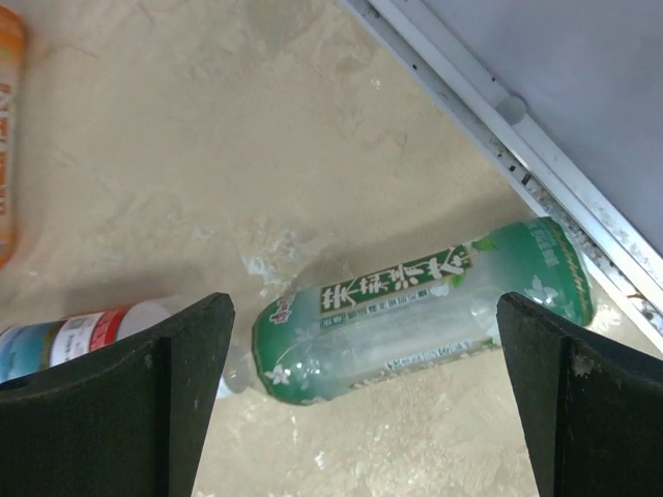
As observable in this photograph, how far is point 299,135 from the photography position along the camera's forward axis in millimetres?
286

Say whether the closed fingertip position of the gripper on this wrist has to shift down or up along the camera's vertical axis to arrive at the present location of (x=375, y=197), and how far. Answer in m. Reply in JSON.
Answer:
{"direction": "up", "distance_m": 0.050}

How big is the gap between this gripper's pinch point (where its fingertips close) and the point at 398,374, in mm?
104

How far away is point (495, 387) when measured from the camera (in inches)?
10.88

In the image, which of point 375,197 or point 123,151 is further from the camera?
point 123,151

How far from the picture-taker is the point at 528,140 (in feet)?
0.900

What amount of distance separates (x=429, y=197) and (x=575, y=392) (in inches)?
7.61

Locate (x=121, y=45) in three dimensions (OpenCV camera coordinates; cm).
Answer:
(-13.7, -13.4, 30.5)

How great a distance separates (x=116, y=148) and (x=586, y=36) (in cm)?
30.1

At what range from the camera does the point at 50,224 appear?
33.1cm

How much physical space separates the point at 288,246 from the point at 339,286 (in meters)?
0.061

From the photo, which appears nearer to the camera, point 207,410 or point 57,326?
point 207,410

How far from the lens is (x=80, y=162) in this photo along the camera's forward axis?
0.321 m

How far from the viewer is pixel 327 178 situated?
0.285 metres

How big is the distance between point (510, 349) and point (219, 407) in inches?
9.55

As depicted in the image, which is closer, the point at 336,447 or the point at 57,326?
the point at 57,326

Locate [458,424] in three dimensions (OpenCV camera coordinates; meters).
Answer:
(0.083, 0.115, 0.284)

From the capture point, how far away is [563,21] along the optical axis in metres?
0.241

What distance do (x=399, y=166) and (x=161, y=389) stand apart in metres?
0.208

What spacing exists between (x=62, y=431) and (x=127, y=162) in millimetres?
275

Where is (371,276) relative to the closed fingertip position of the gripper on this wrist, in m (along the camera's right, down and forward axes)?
(0.011, -0.002, 0.095)

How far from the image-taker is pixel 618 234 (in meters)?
0.269

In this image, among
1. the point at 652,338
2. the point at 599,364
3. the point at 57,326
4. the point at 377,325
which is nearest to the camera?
the point at 599,364

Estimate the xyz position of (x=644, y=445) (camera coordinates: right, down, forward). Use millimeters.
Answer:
(50, 32, 66)

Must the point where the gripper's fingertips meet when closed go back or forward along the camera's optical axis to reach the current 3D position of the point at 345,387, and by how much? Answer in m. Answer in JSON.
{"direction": "forward", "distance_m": 0.092}

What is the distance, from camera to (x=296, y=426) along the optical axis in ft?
1.011

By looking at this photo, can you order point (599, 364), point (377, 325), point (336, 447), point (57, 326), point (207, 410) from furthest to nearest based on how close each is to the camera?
point (336, 447) > point (57, 326) > point (377, 325) > point (207, 410) > point (599, 364)
